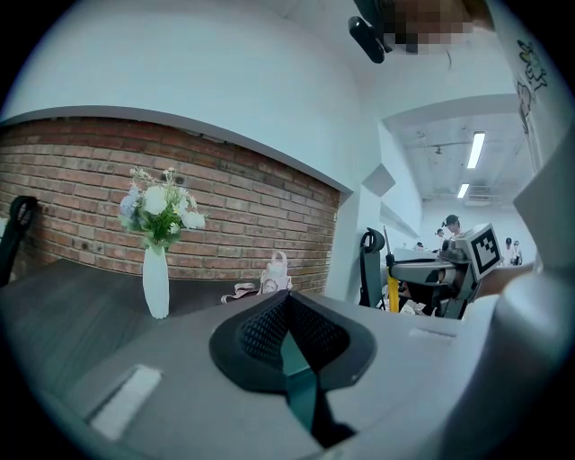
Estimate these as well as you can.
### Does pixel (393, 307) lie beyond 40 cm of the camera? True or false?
False.

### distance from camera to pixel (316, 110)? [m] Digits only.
0.692

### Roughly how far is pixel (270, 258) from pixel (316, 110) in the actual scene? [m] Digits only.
0.964

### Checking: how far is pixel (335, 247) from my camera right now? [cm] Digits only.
103.9

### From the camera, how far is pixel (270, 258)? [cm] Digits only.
75.7

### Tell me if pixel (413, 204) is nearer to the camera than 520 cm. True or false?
True.

